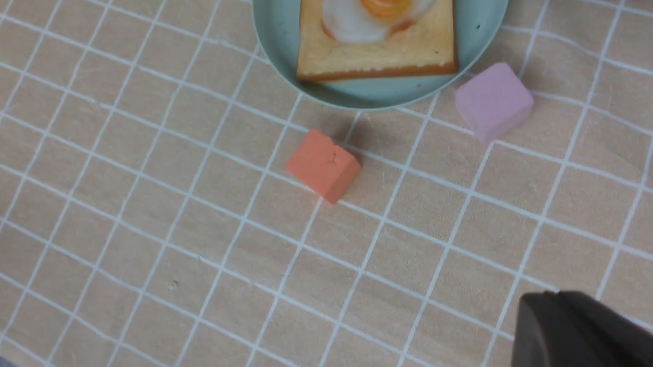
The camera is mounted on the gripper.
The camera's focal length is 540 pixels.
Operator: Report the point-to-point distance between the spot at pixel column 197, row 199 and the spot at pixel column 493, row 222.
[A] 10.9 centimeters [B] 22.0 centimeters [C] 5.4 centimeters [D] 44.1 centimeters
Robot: [B]
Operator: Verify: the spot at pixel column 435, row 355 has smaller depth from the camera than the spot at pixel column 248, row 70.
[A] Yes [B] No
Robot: [A]
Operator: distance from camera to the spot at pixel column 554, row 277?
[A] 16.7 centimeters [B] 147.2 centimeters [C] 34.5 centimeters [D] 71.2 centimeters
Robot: [C]
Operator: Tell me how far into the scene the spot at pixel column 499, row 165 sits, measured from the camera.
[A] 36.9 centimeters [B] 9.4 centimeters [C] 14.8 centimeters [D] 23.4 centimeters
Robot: [A]
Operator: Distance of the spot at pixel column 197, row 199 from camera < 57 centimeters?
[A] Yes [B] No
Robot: [A]
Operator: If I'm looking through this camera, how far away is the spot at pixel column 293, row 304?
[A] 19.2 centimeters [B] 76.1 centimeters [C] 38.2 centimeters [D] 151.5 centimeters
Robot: [C]
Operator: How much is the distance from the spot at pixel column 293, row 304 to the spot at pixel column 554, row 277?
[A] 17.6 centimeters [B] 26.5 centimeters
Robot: [A]
